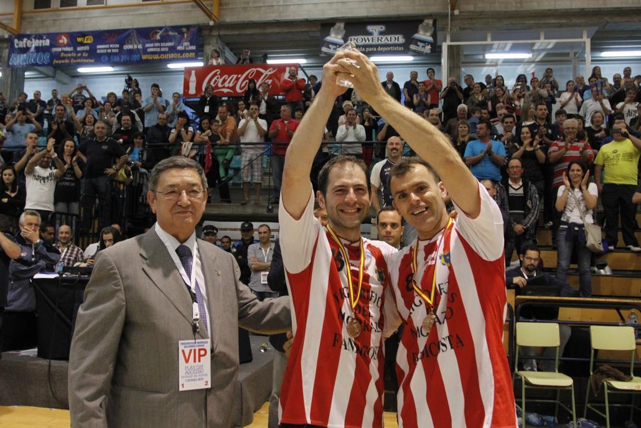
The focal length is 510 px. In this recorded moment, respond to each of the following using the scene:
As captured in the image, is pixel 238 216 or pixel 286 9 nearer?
pixel 238 216

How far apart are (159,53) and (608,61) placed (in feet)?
44.4

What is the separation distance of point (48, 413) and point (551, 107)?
11.1 meters

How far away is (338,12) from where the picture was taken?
1523cm

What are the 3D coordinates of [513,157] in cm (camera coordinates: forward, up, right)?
(814, 90, 306)

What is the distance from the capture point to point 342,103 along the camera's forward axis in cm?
1105

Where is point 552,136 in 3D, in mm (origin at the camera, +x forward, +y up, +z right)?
(9034, 1372, 4105)

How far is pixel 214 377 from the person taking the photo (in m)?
1.98

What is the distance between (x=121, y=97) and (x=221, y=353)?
1640cm

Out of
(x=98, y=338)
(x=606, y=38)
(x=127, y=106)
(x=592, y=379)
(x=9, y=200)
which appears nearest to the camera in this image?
(x=98, y=338)

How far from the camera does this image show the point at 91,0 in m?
16.8

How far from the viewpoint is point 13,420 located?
5.00 metres

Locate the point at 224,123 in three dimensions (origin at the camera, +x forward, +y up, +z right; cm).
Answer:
(1085, 190, -201)

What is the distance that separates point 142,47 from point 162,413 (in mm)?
15137

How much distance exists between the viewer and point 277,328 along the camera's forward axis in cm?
227

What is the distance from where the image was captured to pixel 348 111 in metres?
9.91

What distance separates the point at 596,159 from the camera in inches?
317

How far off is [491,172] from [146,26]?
12.8 meters

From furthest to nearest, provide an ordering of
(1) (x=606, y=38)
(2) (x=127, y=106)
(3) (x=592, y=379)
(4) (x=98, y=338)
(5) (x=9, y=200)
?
1. (1) (x=606, y=38)
2. (2) (x=127, y=106)
3. (5) (x=9, y=200)
4. (3) (x=592, y=379)
5. (4) (x=98, y=338)

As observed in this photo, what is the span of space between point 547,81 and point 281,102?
6067 millimetres

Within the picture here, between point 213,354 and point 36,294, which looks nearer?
point 213,354

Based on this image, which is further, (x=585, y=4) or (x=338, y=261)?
(x=585, y=4)

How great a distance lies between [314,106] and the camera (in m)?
1.68
